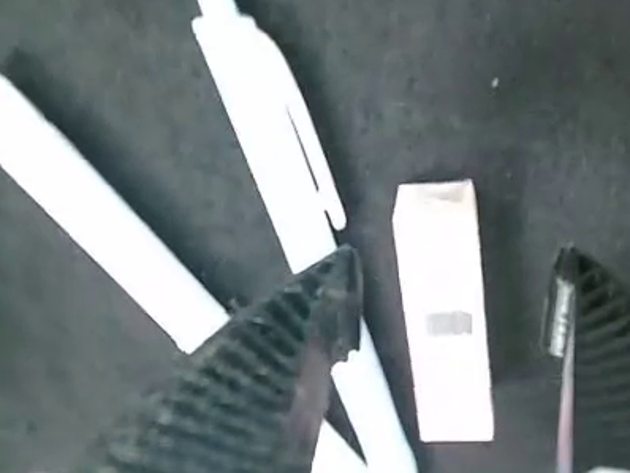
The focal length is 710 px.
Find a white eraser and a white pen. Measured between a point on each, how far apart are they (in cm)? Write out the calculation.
White eraser: pixel (445, 329), depth ~ 15.0 cm
White pen: pixel (254, 116), depth ~ 14.2 cm
Gap in the image plane ~ 5.9 cm
Depth gap = 15.0 - 14.2 = 0.8 cm
Total distance = sqrt(gap in the image plane**2 + depth gap**2) = sqrt(5.9**2 + 0.8**2) = 6.0 cm
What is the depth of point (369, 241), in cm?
16.0
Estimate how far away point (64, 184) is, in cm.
14.6
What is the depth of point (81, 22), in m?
0.142
